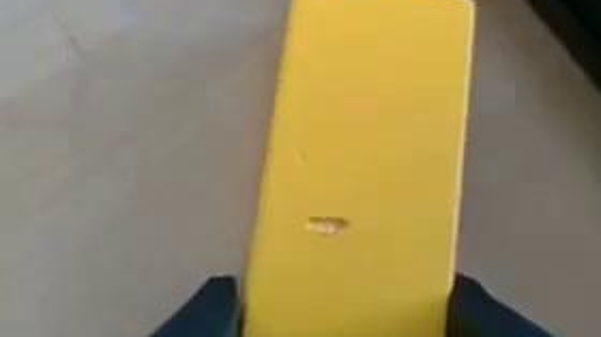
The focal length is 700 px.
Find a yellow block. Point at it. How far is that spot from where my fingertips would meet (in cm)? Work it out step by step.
Where the fingertips would meet: at (338, 303), depth ≈ 10.9 cm
Yellow block: at (353, 247), depth ≈ 9.8 cm
Ahead = object depth − fingertip depth = 9.8 − 10.9 = -1.1 cm
Right of the fingertips ≈ 0.1 cm
Down from the fingertips ≈ -1.0 cm
Distance = √(ahead² + right² + down²) = √((-1.1)² + 0.1² + (-1.0)²) = 1.5 cm
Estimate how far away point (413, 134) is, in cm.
10.2
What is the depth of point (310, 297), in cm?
9.6
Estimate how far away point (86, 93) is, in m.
0.121
